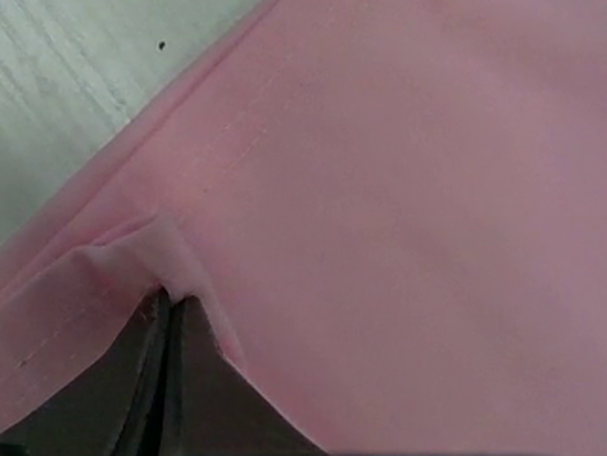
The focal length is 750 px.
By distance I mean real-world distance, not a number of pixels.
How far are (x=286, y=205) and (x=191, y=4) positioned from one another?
49 mm

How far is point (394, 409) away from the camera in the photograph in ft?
0.609

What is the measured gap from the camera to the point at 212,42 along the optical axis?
161 mm

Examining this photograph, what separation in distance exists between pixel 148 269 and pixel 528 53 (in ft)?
0.353

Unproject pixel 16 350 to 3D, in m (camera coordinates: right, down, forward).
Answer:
(-0.060, 0.026, 0.150)

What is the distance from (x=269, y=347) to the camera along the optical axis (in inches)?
6.77

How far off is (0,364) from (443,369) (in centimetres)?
10.6

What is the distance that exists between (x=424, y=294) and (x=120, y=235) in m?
0.076

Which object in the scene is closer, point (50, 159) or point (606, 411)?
point (50, 159)

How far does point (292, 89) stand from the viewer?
169 millimetres

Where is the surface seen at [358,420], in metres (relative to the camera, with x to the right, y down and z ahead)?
(0.013, 0.046, 0.182)

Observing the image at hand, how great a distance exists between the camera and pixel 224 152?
164 millimetres

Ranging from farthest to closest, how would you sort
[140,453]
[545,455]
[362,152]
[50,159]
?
[545,455]
[362,152]
[50,159]
[140,453]

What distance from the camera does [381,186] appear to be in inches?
7.05

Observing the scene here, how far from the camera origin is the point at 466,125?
186 mm

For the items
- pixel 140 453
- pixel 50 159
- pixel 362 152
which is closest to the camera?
pixel 140 453

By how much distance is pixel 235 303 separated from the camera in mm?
168

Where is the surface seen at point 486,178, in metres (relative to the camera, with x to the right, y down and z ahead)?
(0.044, -0.012, 0.190)

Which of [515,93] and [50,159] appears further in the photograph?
[515,93]

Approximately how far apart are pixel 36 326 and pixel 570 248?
13.4cm

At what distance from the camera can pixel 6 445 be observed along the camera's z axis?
73 millimetres

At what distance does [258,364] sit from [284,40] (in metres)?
0.073

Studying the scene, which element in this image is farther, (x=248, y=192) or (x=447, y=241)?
(x=447, y=241)
